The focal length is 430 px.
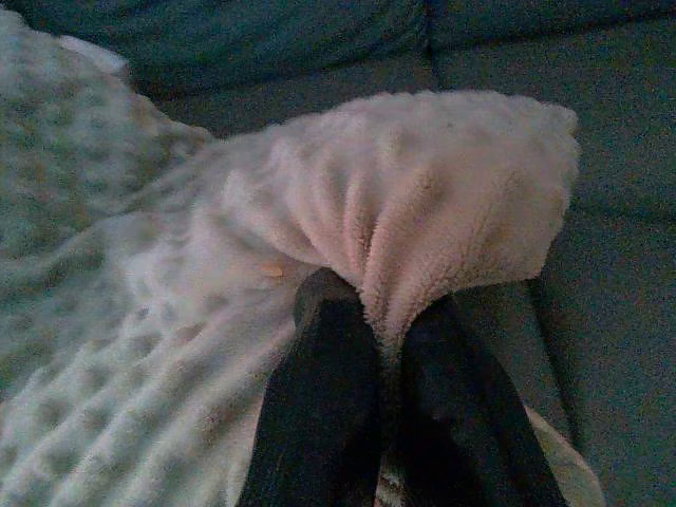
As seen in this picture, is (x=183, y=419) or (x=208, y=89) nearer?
(x=183, y=419)

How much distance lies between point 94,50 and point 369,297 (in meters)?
0.54

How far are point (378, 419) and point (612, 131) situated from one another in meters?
0.39

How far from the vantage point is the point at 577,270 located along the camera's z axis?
0.29 meters

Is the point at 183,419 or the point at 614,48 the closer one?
the point at 183,419

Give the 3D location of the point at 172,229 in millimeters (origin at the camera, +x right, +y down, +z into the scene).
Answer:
(-60, -7, 152)

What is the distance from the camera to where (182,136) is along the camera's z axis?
0.23 metres

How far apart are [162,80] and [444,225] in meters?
0.51

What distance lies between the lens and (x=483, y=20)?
1.574 ft

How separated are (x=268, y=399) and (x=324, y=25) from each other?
492mm

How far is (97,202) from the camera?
0.620 feet

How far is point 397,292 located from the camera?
72 millimetres

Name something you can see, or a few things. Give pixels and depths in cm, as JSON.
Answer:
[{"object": "dark teal sofa", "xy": [623, 211], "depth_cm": 31.6}]

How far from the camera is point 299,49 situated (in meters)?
0.48

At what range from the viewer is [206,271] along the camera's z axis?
0.12 metres

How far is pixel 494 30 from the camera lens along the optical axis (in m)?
0.48

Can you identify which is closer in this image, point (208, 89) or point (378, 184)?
point (378, 184)

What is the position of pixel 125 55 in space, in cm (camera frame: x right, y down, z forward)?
(-24.3, -22.0, 48.1)
